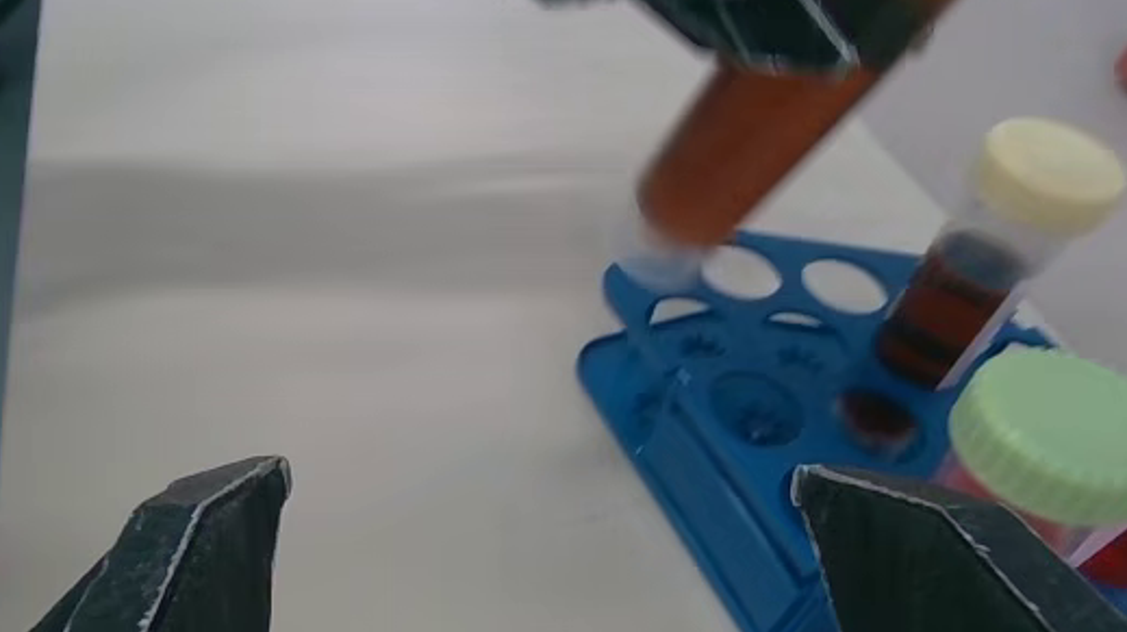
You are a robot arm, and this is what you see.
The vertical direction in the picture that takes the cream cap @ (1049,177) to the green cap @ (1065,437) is down.
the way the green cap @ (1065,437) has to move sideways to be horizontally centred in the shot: left.
